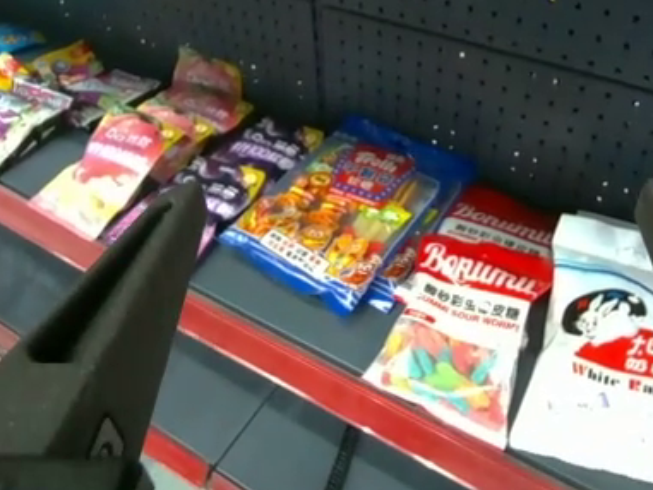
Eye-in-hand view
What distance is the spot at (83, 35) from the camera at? about 93.1 centimetres
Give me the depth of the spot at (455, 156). about 65.2 centimetres
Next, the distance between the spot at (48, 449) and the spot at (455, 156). about 62.5 centimetres
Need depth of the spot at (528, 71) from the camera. about 54.5 centimetres
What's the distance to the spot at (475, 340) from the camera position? about 47.6 centimetres
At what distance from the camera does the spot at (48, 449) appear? about 6.9 centimetres
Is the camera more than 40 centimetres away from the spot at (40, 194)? yes
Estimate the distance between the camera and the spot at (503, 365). about 46.2 centimetres
